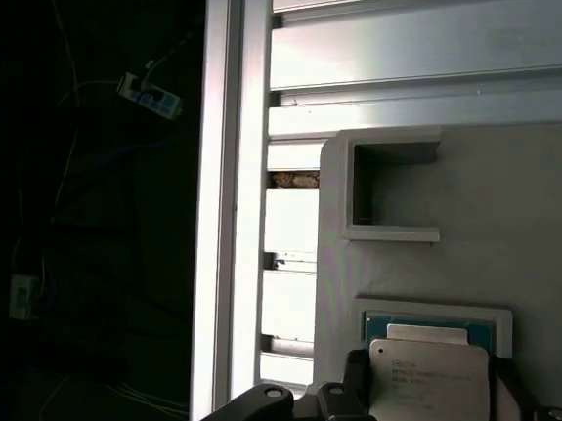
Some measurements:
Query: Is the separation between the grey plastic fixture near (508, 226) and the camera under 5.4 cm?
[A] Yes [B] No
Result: B
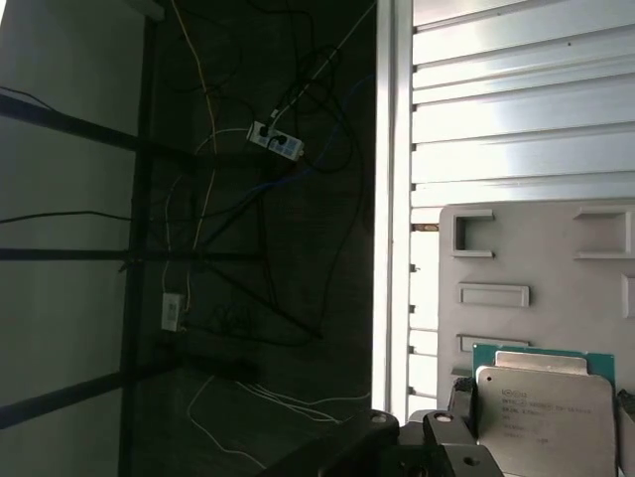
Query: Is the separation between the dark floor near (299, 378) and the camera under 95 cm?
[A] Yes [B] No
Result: B
